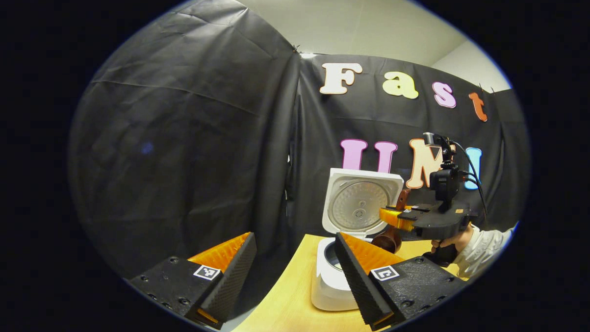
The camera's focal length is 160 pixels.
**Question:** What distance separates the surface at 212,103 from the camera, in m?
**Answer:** Looks like 0.378 m.

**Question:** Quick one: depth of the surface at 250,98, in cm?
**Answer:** Approximately 54.1 cm.

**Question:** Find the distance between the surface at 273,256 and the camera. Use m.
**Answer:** It's 0.798 m away.

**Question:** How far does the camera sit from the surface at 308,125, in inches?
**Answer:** It's about 34.4 in away.

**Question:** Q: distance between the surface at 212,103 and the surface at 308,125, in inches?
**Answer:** Close to 23.4 in.

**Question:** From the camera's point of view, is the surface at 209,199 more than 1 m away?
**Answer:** no

